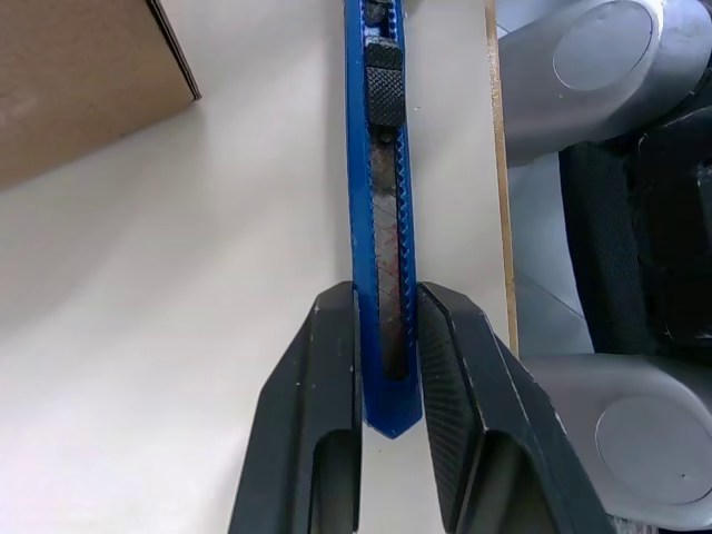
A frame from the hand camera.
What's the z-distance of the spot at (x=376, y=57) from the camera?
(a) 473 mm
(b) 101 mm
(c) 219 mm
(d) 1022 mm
(b) 101 mm

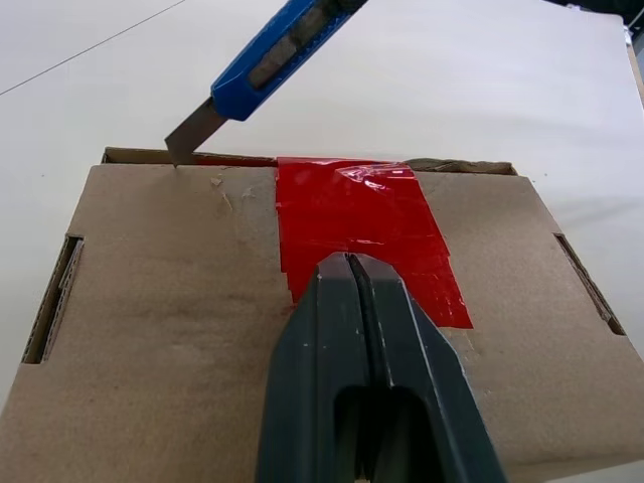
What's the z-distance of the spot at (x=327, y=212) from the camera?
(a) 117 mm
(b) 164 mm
(a) 117 mm

